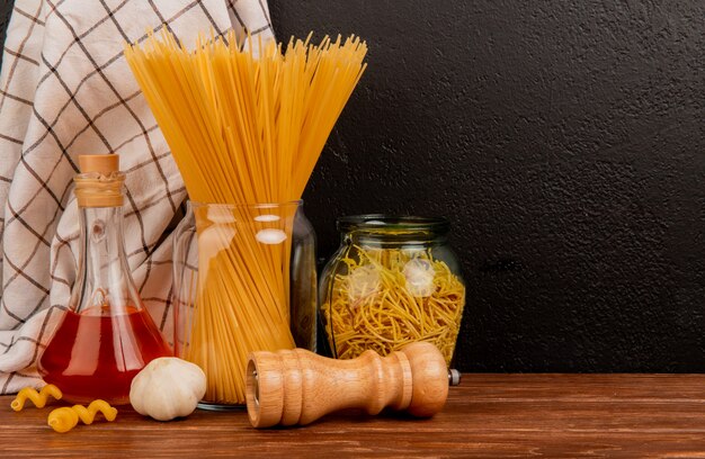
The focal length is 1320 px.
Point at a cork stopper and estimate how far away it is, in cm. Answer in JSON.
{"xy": [99, 181], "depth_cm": 93.1}
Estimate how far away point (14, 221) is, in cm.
102.3
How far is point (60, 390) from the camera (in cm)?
93.5
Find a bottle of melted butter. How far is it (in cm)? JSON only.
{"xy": [101, 300], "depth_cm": 94.5}
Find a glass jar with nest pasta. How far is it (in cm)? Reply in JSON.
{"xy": [391, 286], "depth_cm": 95.3}
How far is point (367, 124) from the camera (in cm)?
108.1
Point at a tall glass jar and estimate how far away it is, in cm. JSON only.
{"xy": [241, 289], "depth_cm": 92.5}
